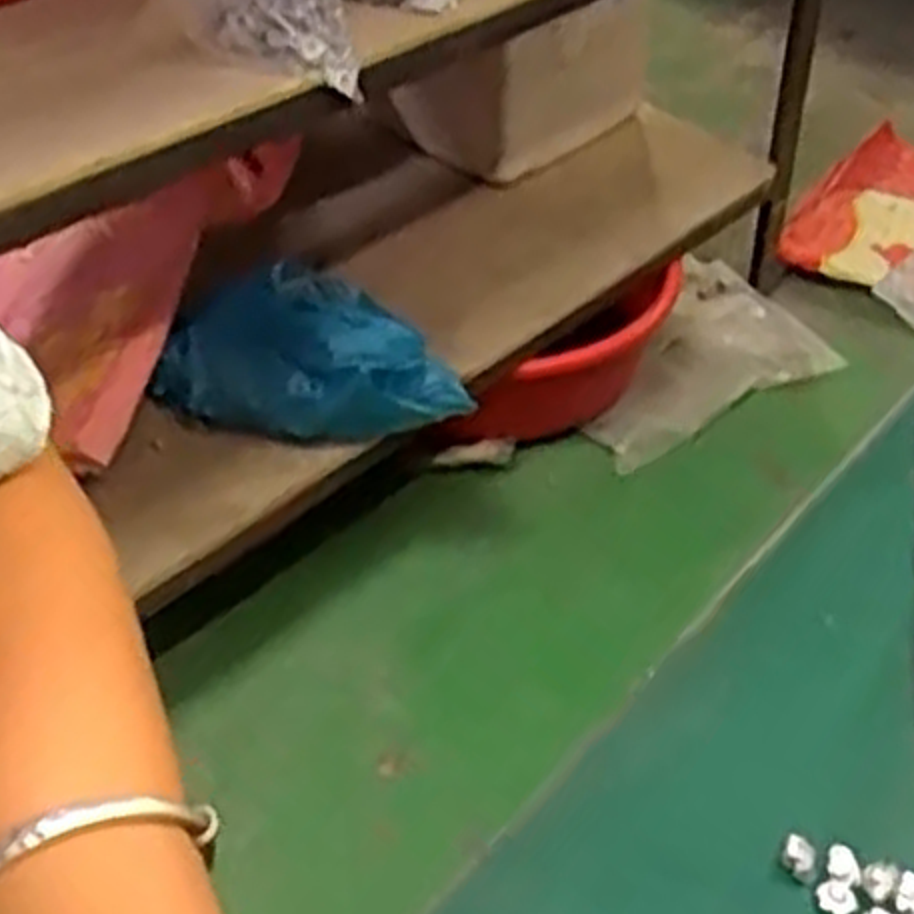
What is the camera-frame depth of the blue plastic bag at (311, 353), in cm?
119.9
